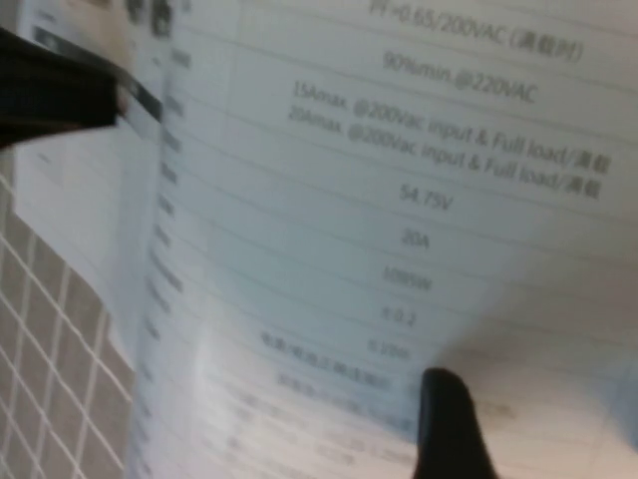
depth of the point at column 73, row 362 35.4 centimetres
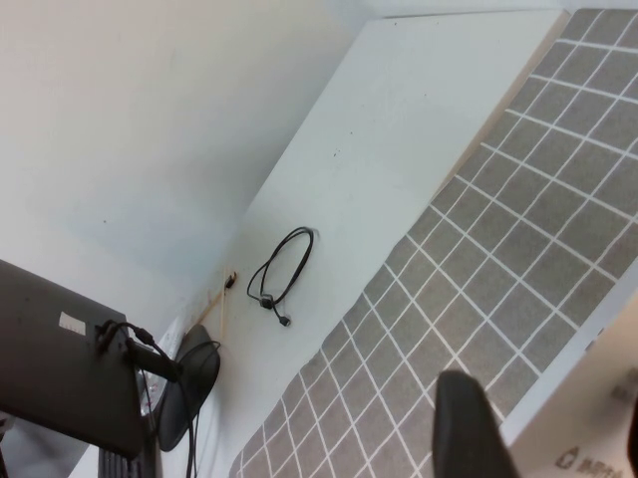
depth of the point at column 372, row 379 54.5 centimetres
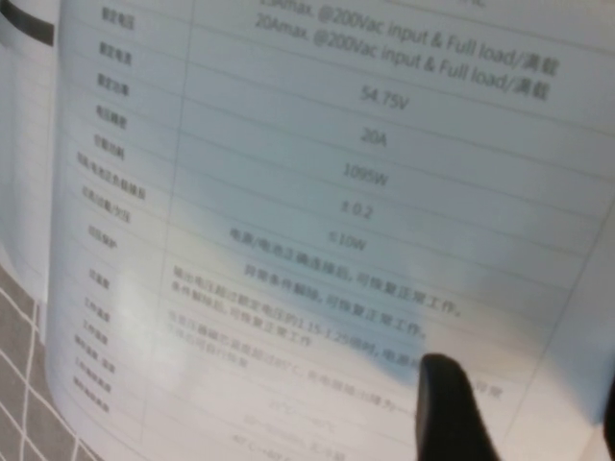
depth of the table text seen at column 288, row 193 13.1 centimetres
